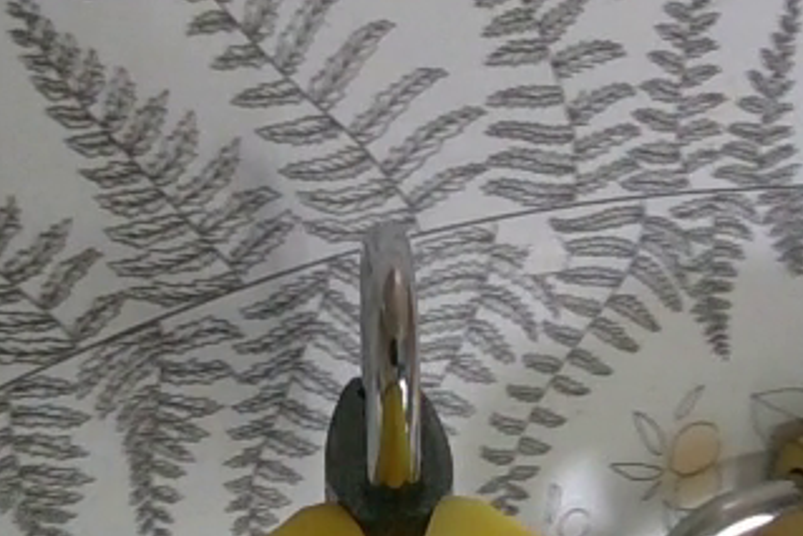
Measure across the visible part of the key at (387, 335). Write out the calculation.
True size ≈ 2.7 cm
Opposite edges: (382, 225), (396, 489)
Apparent size = √((396 − 382)² + (489 − 225)²) = 264 px
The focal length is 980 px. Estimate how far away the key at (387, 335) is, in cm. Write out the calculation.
Depth = focal length × true size ÷ apparent size = 980 × 2.7 ÷ 264 = 10.0 cm
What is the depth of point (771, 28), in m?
0.148
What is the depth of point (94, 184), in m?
0.116
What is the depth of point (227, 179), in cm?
12.2
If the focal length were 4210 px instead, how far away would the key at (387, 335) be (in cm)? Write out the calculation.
Depth = focal length × true size ÷ apparent size = 4210 × 2.7 ÷ 264 = 43.1 cm
